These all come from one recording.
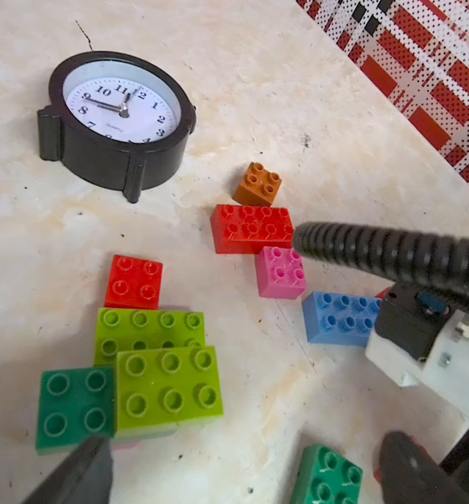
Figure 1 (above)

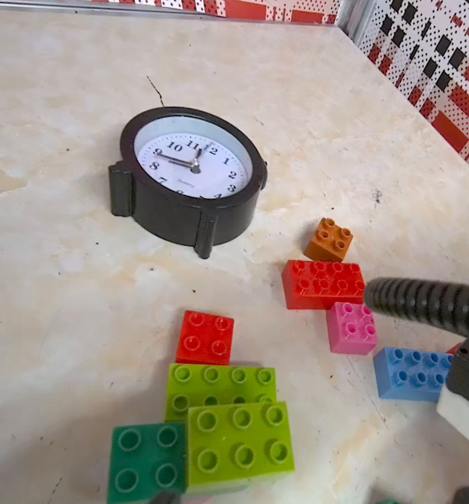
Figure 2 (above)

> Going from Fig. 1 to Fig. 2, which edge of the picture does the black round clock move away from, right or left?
Left.
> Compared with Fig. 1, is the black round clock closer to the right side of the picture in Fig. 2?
Yes.
